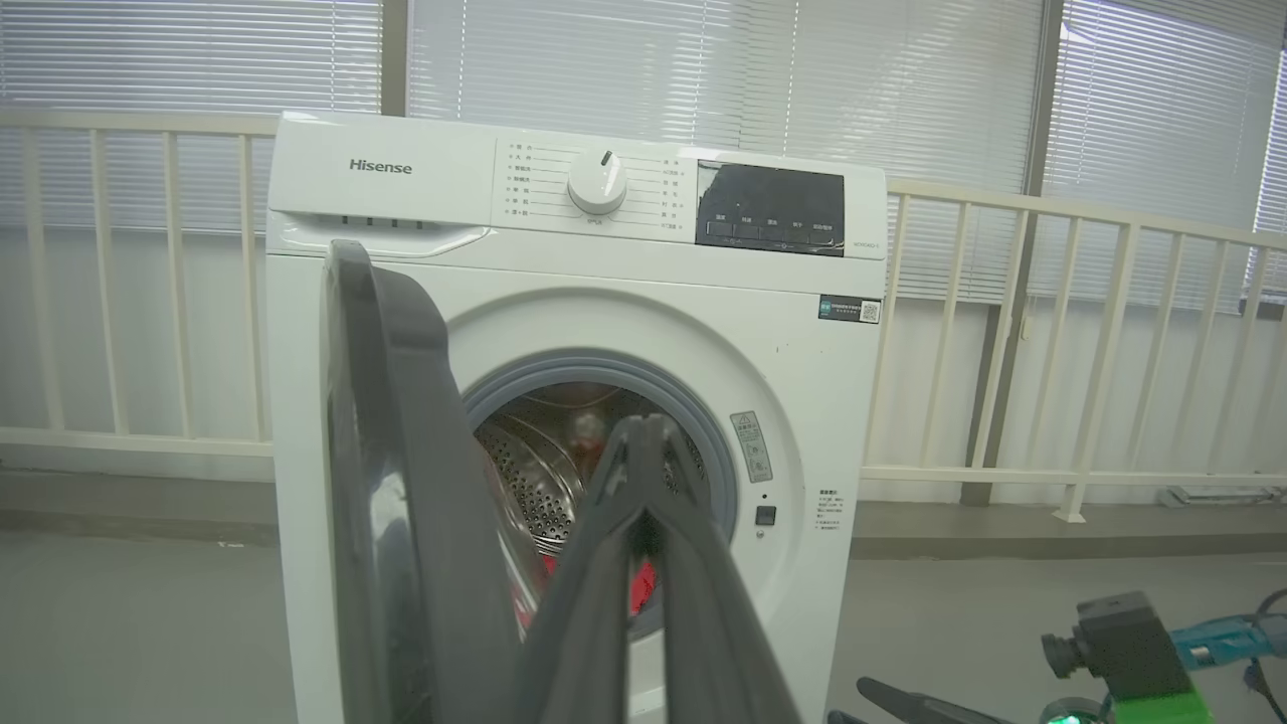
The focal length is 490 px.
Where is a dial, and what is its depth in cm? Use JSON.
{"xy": [596, 174], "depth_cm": 43.4}
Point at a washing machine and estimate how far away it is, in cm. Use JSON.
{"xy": [640, 278], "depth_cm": 45.0}
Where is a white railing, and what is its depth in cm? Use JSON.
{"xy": [1074, 476], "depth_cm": 126.8}
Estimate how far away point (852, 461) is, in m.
0.489
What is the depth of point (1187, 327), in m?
1.207
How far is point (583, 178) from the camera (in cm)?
43.2
